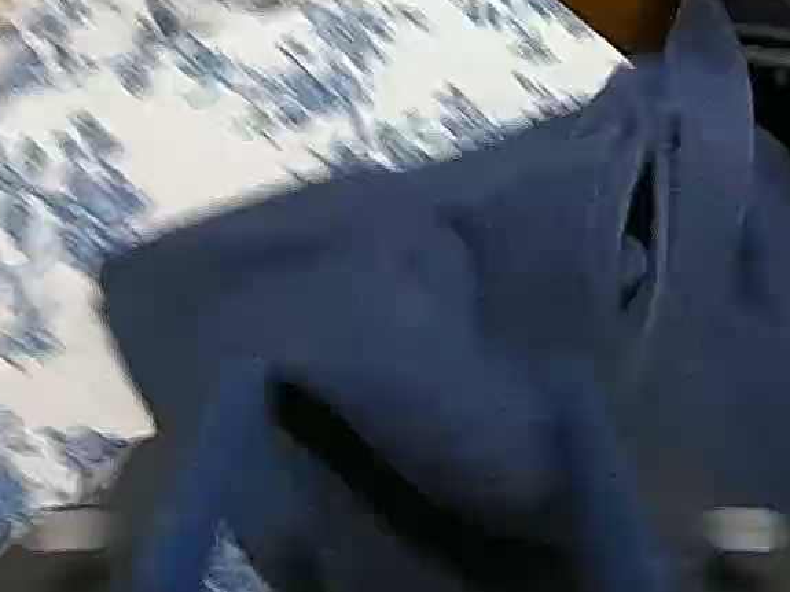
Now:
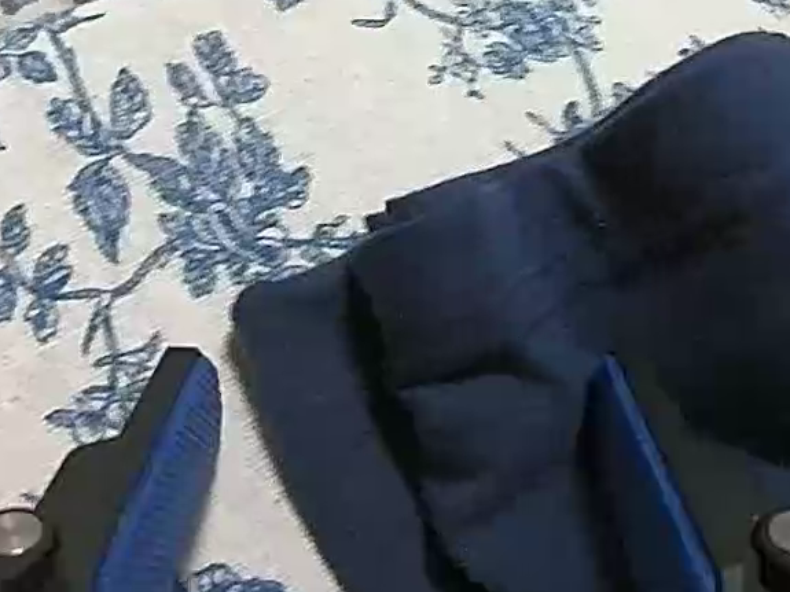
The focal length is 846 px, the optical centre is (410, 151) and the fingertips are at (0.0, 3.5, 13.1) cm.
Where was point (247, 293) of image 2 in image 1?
[106, 268]
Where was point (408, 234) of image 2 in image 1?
[204, 226]
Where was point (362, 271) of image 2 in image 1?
[173, 249]
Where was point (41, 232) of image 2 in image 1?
out of view
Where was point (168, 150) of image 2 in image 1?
[59, 188]
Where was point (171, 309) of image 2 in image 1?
[61, 280]
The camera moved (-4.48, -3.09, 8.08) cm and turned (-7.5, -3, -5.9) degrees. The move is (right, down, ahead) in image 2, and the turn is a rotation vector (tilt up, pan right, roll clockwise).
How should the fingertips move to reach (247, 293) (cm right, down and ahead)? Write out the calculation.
Same point in image 1: (106, 268)
Lens distortion: noticeable, but triangulation still works here
Without the rotation = (106, 268) rotated by (7.5, 3, 5.9) degrees = (153, 127)
Shift in y = 127 - 293 = -166 px
Pixels from centre = 127 - 151 = -24 px
Depth = (focal length * move down - pixels from centre * move ahead) / shift = (846 * (-3.09) - (-24) * 8.08) / (-166) = (-2614.14 - (-193.92)) / (-166) = -2420.22 / (-166) = 14.6 cm
Right of the camera = (x - centre x) * depth / focal length = (247 - 410) * 14.6 / 846 = -2.8 cm
Down from the camera = (y - centre y) * depth / focal length = (293 - 151) * 14.6 / 846 = 2.5 cm
Offset = (right, down, depth) - fingertips = (-2.8, 2.5, 14.6) - (0.0, 3.5, 13.1) = (-2.8, -1.0, 1.5) cm
Between the fingers? no
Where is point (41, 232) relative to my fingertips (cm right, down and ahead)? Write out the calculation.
Same point in image 1: out of view, so can't triangulate
Depth by eye: about 14.1 cm
Right of the camera: about -6.6 cm
Down from the camera: about 1.5 cm
Offset = (right, down, depth) - fingertips = (-6.6, 1.5, 14.1) - (0.0, 3.5, 13.1) = (-6.6, -2.0, 1.0) cm
Between the fingers? no
